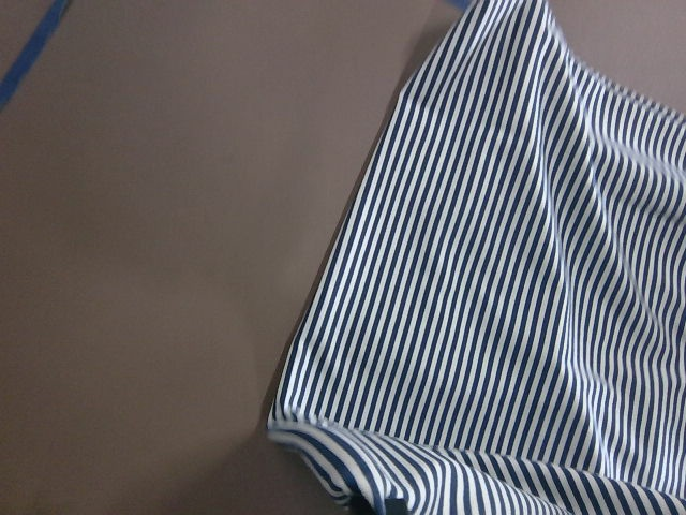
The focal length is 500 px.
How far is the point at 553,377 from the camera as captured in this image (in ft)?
1.005

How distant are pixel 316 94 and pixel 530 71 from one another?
5.54 inches

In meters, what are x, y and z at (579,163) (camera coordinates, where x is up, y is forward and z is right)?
(0.064, 0.330, 0.156)

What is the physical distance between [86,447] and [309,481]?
0.124 metres

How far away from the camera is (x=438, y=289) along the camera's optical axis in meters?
0.311

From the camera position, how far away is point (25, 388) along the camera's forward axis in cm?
27.0

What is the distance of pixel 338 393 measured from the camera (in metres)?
0.290

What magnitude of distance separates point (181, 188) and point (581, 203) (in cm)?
25.5

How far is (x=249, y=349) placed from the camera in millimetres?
289

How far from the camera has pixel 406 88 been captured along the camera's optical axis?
321mm

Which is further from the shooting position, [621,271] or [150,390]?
[621,271]

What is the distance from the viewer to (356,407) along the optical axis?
291mm

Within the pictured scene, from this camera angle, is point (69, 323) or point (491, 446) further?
point (491, 446)

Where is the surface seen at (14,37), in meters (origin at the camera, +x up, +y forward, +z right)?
(0.134, 0.296, -0.197)

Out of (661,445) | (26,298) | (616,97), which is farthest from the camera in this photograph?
(616,97)

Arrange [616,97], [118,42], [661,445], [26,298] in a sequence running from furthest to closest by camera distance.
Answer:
[616,97] > [661,445] > [118,42] > [26,298]

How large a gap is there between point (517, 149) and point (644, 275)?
0.121m

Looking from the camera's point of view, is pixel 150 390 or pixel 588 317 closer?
pixel 150 390

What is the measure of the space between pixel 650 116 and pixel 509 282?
0.161 metres

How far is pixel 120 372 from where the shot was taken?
27.8 centimetres

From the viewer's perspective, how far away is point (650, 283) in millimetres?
334

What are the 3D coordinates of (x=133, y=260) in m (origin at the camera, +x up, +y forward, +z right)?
(0.000, 0.285, -0.120)

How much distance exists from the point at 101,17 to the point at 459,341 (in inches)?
11.54
